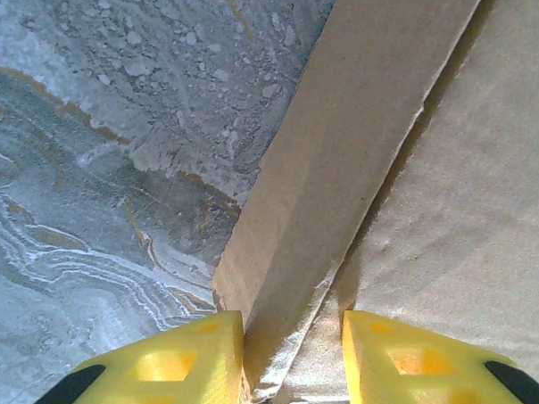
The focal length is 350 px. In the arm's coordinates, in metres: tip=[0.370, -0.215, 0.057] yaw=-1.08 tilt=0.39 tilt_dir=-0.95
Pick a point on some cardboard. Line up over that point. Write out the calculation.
Cardboard: at (391, 35)
Going straight down, the gripper lands at: (290, 328)
Error right in the image ~ 0.022 m
Error up in the image ~ 0.071 m
Image right, in the arm's axes = (cos(yaw), sin(yaw)) = (cos(-1.08), sin(-1.08)) = (0.471, -0.882)
Image up, in the arm's axes = (-sin(yaw), cos(yaw)) = (0.882, 0.471)
Move = error right * image right + error up * image up = 0.022 * (0.471, -0.882) + 0.071 * (0.882, 0.471) = (0.073, 0.014) m
New position = tip + move = (0.370, -0.215) + (0.073, 0.014) = (0.443, -0.201) m
Distance to move = sqrt(0.073**2 + 0.014**2) = 0.074 m
Already lined up (within 0.02 m)? 0.074 >= 0.02, so no
